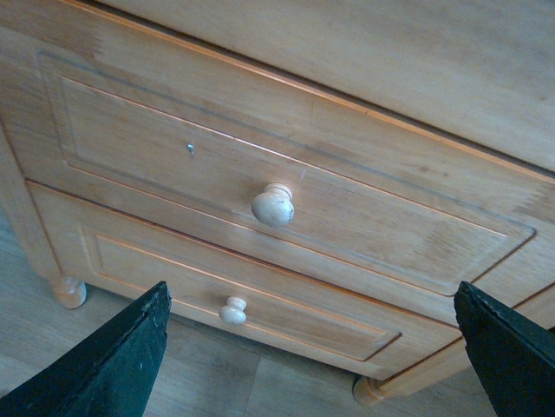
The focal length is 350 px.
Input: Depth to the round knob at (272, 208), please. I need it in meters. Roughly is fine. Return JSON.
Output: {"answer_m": 0.20}
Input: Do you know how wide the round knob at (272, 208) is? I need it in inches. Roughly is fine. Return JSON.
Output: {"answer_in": 1}
